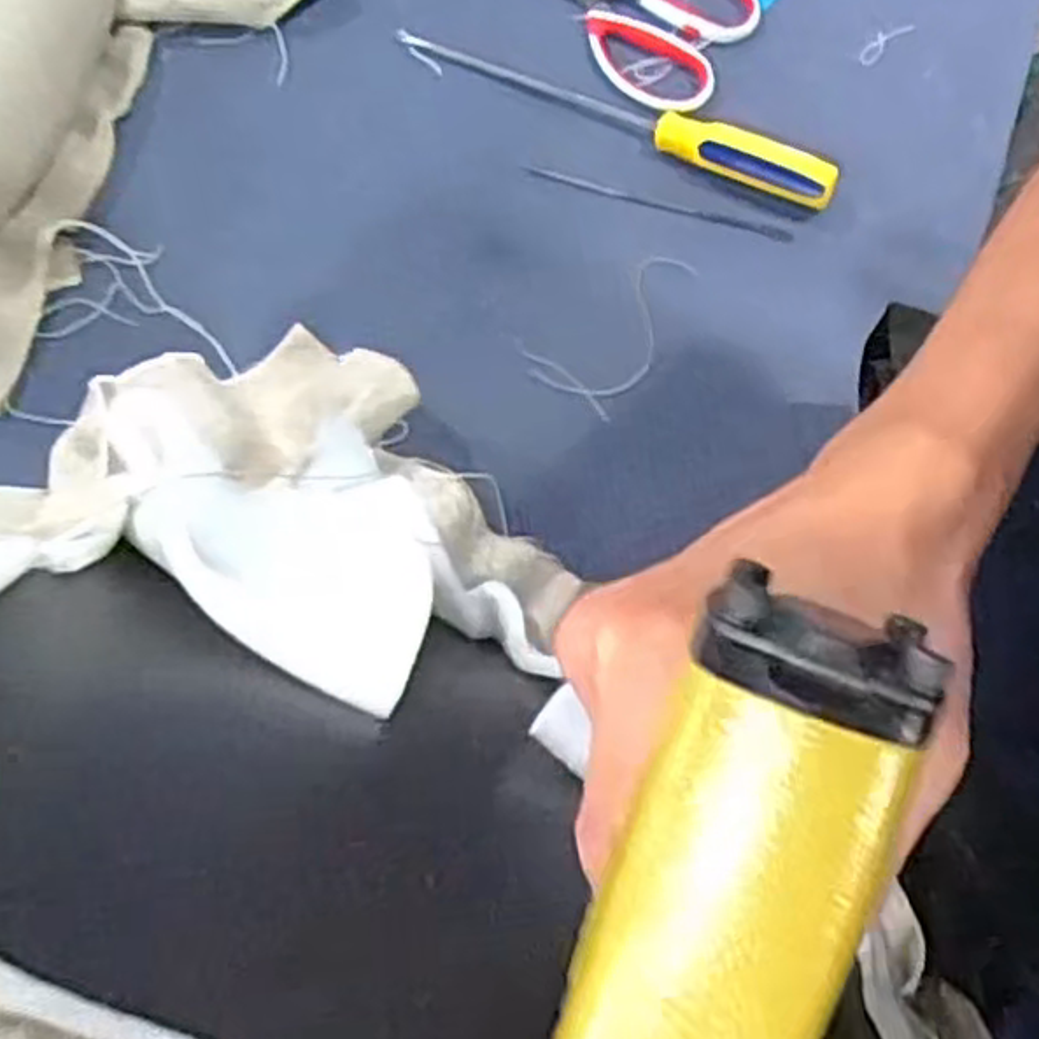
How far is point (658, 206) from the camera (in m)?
0.707
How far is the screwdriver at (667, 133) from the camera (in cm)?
71.4
